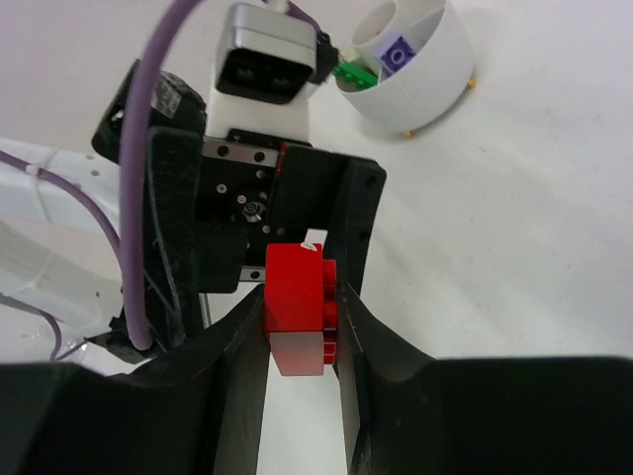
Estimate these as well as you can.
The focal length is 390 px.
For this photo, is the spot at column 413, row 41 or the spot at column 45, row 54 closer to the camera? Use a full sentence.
The nearer to the camera, of the spot at column 413, row 41 and the spot at column 45, row 54, is the spot at column 413, row 41.
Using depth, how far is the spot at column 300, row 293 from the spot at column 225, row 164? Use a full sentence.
Measured point to point, the spot at column 300, row 293 and the spot at column 225, row 164 are 0.11 metres apart.
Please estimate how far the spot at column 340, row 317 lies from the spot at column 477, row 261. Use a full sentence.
Measured point to point, the spot at column 340, row 317 and the spot at column 477, row 261 are 0.27 metres apart.
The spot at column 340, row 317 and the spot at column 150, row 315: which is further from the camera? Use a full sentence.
When the spot at column 340, row 317 and the spot at column 150, row 315 are compared by camera distance, the farther is the spot at column 150, row 315.
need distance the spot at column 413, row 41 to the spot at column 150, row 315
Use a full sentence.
The spot at column 413, row 41 and the spot at column 150, row 315 are 0.38 metres apart.
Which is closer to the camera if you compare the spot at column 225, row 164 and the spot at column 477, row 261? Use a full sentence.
Comparing the spot at column 225, row 164 and the spot at column 477, row 261, the smaller distance from the camera belongs to the spot at column 225, row 164.
